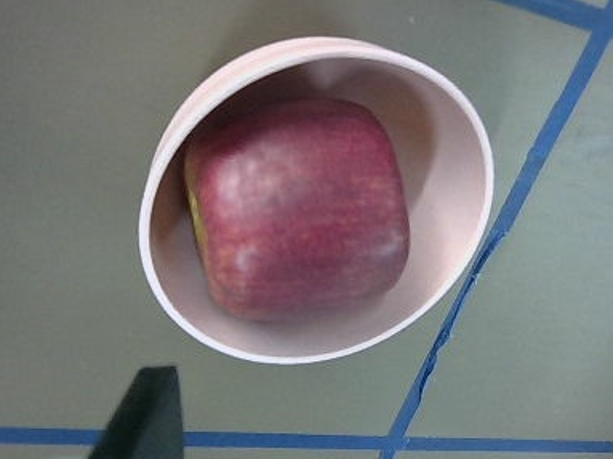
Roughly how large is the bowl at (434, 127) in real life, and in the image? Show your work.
Real span ≈ 11.7 cm
Edge pixels: (262, 362), (368, 44)
Apparent span = √((368 − 262)² + (362 − 44)²) = 335 px
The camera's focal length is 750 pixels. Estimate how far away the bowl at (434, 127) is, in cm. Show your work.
Depth = focal length × real span / apparent span = 750 × 11.7 / 335 = 26.2 cm
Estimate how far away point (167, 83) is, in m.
0.26
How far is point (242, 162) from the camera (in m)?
0.23
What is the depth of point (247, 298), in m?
0.24
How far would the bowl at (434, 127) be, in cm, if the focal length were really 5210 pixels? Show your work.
Depth = focal length × real span / apparent span = 5210 × 11.7 / 335 = 182.0 cm
